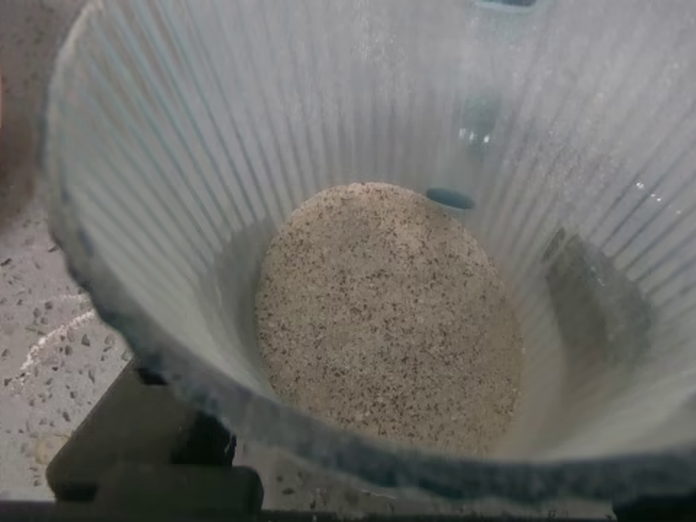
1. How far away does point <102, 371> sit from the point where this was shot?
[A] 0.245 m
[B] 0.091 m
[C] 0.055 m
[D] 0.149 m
D
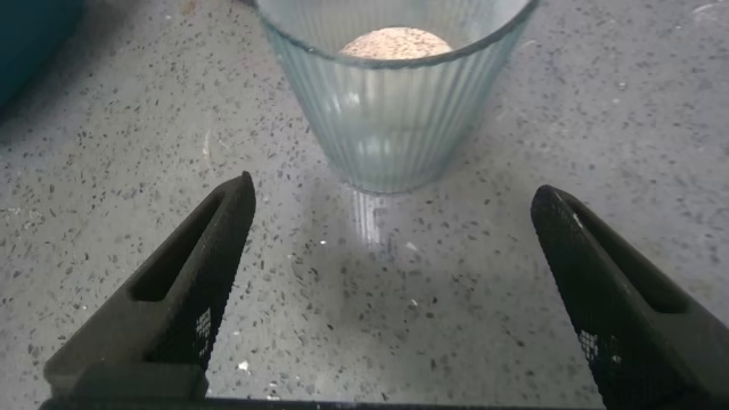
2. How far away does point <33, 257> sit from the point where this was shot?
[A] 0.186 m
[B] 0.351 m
A
